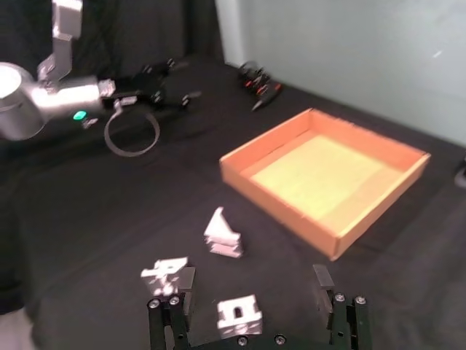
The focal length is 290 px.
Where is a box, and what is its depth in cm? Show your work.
Location: (325, 170)
Opposite edges: (273, 128), (385, 211)
Size in the image = sqrt((385 - 273)**2 + (211 - 128)**2) = 139 px
Actual size ~ 20.5 cm
Depth = focal length * actual size / size in the image = 290 * 20.5 / 139 = 42.8 cm
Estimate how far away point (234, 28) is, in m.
1.133
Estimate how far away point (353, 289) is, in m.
0.291
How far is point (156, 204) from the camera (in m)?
0.408
